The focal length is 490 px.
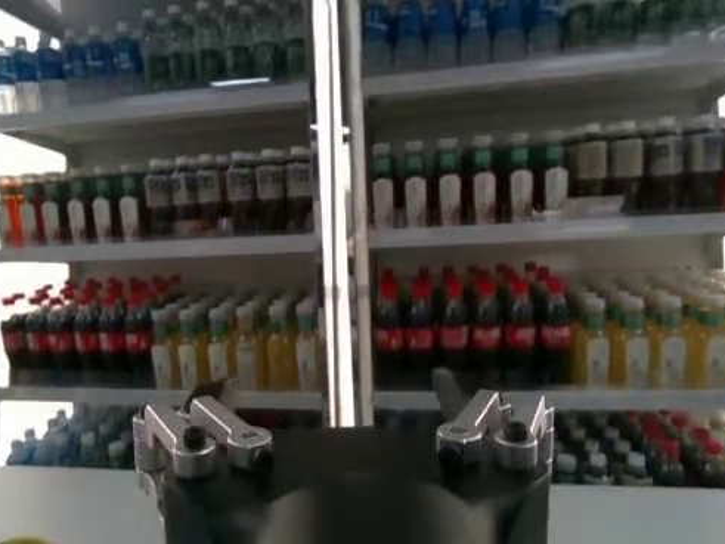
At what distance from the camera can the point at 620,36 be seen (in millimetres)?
735

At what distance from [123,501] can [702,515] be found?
56.2 cm

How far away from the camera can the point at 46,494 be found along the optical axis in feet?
1.626

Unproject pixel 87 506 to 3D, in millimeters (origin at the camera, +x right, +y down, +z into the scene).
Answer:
(-281, 240, 476)

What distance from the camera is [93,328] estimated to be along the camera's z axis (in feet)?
2.771

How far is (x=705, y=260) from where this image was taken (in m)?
1.018

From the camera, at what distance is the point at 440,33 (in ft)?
2.429

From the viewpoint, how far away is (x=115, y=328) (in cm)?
83.6

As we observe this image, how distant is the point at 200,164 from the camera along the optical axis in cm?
81.8

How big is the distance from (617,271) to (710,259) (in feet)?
0.626

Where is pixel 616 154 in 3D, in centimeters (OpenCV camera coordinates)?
(37.4, -17.3, 75.3)

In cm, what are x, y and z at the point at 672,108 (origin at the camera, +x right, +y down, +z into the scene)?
(55.4, -29.3, 92.0)

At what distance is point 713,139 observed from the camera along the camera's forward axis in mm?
736

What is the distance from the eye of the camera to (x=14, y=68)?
0.807 meters

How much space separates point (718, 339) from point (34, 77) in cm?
117.0

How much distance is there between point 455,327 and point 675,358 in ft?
1.055
